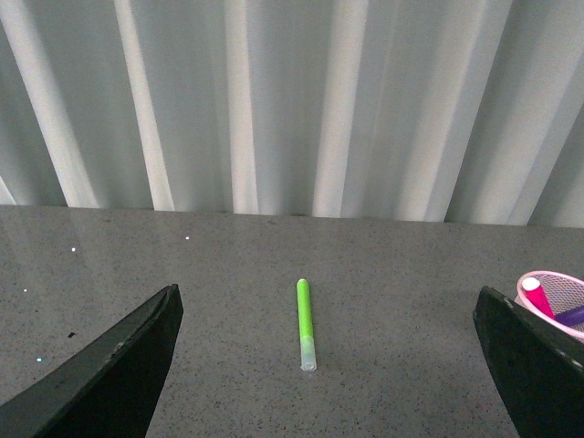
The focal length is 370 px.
Question: The spot at (310, 315) — depth?
Options: 45 cm | 95 cm
Answer: 45 cm

Question: Camera-to-spot at (99, 24) range?
Options: 52 cm | 113 cm
Answer: 52 cm

Question: The spot at (580, 310) is how far from the camera?
Options: 70 cm | 39 cm
Answer: 39 cm

Question: Let me know the depth of the spot at (484, 115).
Options: 60 cm | 123 cm | 29 cm
Answer: 60 cm

Question: Please determine whether the spot at (505, 279) is closer to the camera than the spot at (445, 402).
Options: No | Yes
Answer: No

